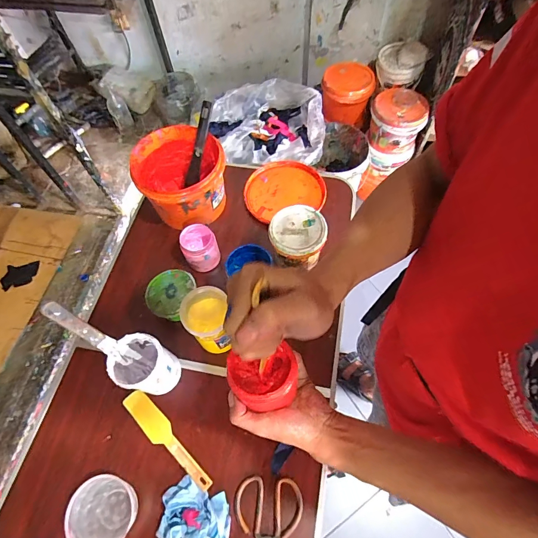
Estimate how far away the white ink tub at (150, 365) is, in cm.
69.1
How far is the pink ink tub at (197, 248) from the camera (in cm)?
86.1
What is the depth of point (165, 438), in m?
0.699
